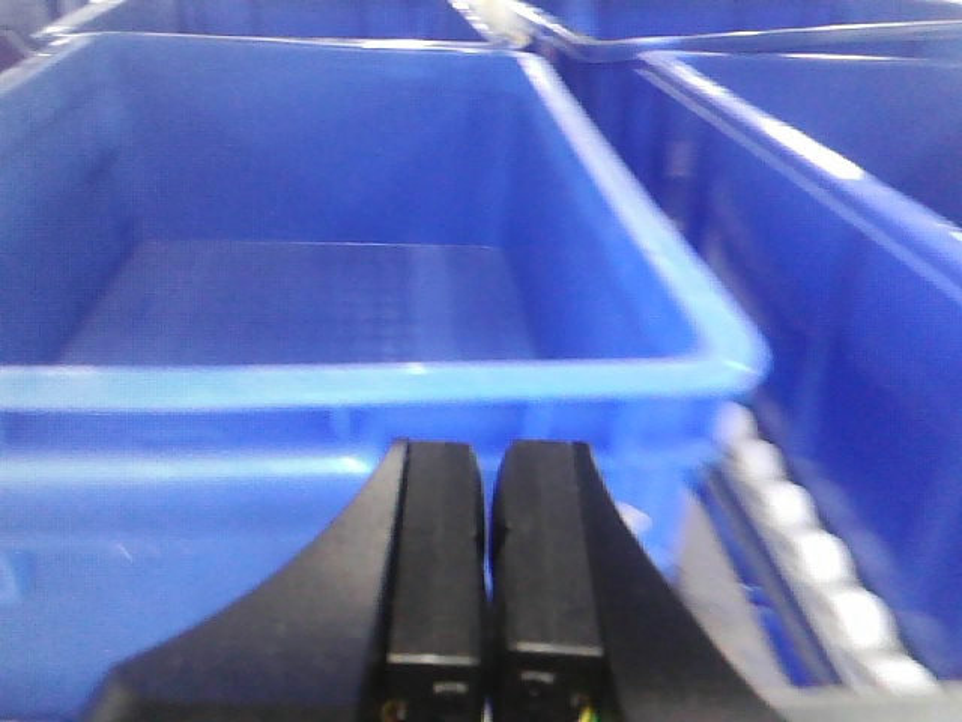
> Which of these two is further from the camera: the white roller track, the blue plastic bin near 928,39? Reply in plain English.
The blue plastic bin is further away.
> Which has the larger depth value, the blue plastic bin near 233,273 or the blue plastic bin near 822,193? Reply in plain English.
That's the blue plastic bin near 233,273.
